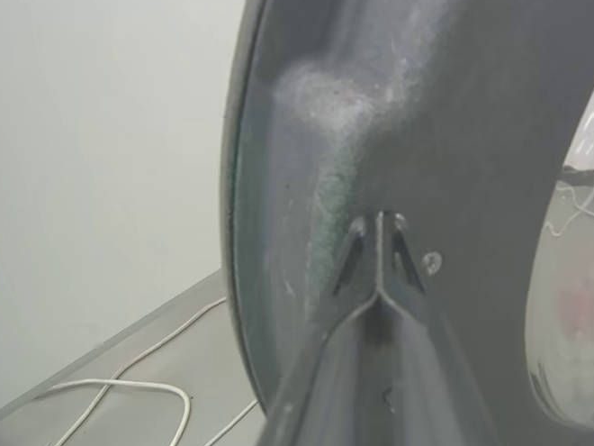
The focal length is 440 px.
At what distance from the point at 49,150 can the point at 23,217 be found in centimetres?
11.0

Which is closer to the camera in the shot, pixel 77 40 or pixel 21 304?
pixel 77 40

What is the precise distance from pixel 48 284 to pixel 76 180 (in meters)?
0.18

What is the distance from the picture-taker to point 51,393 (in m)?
0.90

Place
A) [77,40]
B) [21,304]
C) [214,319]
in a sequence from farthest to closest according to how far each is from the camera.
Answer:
1. [214,319]
2. [21,304]
3. [77,40]

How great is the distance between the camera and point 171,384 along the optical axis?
0.84 meters

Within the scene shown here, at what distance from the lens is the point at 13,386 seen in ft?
2.81

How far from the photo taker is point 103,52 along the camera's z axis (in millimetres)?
695

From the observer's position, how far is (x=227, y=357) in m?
0.85

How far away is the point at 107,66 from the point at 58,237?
0.921 ft

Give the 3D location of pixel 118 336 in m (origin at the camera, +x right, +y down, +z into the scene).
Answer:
(-0.323, 0.208, 0.906)

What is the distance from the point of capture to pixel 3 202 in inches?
28.62

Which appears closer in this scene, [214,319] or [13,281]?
[13,281]

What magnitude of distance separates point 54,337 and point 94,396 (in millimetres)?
124

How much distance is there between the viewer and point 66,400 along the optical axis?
2.858 feet

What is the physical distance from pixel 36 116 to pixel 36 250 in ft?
0.69

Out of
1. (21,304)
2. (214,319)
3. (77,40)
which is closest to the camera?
(77,40)

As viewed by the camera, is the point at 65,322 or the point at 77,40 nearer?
the point at 77,40

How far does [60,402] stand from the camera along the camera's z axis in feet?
2.86

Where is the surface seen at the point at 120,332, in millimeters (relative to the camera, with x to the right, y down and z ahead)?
(-319, 201, 903)

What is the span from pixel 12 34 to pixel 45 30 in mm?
39

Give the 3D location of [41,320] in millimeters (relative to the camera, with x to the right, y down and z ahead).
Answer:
(-413, 158, 825)

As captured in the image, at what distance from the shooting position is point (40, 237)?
770mm
